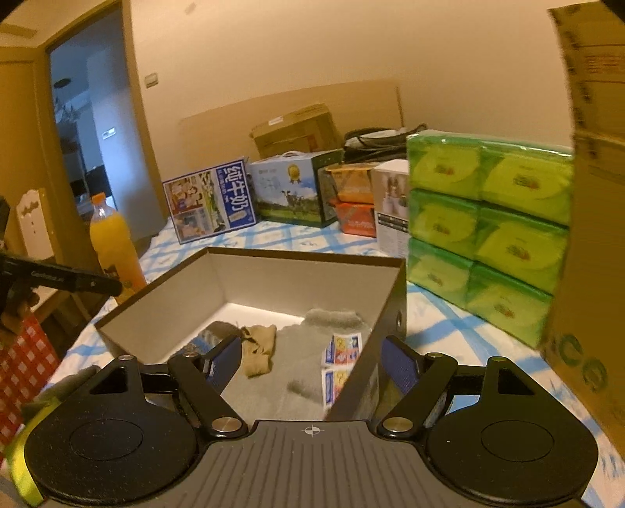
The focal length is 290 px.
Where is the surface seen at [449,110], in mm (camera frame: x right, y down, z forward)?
(639, -739, 1107)

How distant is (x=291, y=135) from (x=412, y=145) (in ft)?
3.69

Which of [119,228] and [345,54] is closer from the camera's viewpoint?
[119,228]

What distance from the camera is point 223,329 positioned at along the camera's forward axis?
39.2 cm

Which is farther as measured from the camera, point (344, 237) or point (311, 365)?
point (344, 237)

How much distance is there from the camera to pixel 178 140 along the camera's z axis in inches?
59.95

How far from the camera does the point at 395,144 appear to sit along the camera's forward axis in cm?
126.9

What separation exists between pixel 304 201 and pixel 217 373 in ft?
2.45

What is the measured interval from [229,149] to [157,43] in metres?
0.92

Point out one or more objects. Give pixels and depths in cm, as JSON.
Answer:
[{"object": "tan cloth", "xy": [258, 347], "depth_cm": 38.1}, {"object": "packet", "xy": [339, 363], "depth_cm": 32.0}]

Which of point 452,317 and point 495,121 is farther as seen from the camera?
point 495,121

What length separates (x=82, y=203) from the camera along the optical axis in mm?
2469

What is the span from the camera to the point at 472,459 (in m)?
0.04

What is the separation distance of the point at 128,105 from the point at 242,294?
296.7 cm

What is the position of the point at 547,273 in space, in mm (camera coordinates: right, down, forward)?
(273, 5, 258)

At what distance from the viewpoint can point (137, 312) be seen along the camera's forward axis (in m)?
0.37

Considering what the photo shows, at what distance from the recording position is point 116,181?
8.291 ft

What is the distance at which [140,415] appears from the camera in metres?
0.06
